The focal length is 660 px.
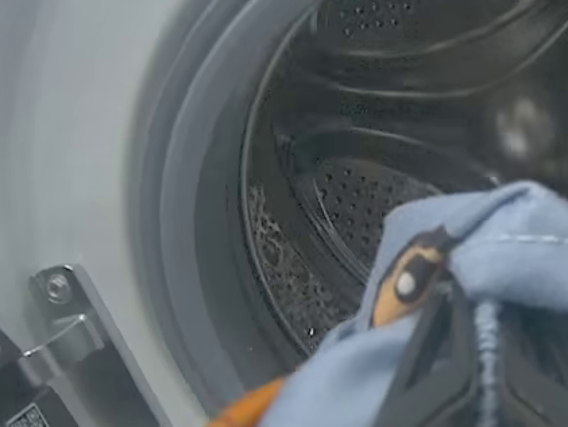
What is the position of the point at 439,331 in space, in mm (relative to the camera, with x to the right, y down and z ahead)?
(21, 16, 89)

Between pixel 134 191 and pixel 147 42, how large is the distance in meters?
0.07

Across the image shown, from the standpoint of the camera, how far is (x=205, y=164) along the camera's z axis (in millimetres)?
310

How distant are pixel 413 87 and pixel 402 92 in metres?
0.01

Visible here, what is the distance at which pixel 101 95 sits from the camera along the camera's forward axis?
31.2cm

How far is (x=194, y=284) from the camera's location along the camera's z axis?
12.86 inches

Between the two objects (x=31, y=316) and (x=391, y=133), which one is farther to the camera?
(x=391, y=133)

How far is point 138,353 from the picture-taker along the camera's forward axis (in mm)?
349

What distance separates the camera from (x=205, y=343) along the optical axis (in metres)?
0.34

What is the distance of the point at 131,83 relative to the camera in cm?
30.5

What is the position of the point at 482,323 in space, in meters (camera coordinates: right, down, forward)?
(0.026, 0.015, 0.086)

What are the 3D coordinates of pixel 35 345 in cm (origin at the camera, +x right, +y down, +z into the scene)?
(-10.8, 6.0, 34.9)

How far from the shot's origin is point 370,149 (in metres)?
0.66

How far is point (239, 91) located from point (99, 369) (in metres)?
0.15

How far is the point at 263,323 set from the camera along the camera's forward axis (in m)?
0.37

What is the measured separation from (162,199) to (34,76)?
2.83 inches

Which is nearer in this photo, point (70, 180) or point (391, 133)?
point (70, 180)

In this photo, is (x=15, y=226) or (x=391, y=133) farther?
(x=391, y=133)

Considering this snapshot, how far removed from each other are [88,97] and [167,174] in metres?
0.04

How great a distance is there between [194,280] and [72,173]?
0.07 meters

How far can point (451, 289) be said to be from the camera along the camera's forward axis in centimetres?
9.3
